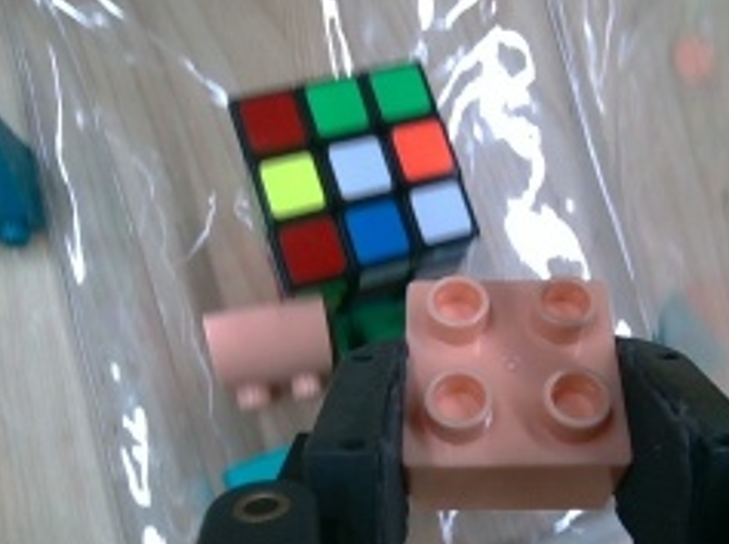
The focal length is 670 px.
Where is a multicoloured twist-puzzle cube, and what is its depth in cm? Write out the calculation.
Pixel: (352, 167)
Opposite edges: (266, 209), (451, 153)
Apparent size = √((451 − 266)² + (209 − 153)²) = 193 px
True size ≈ 5.3 cm
Depth = focal length × true size ÷ apparent size = 670 × 5.3 ÷ 193 = 18.4 cm
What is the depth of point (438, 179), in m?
0.18
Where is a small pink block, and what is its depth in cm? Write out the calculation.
Pixel: (266, 345)
Opposite edges: (215, 363), (330, 343)
Apparent size = √((330 − 215)² + (363 − 343)²) = 117 px
True size ≈ 3.1 cm
Depth = focal length × true size ÷ apparent size = 670 × 3.1 ÷ 117 = 17.8 cm
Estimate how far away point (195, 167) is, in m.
0.23
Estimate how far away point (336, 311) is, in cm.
20.2
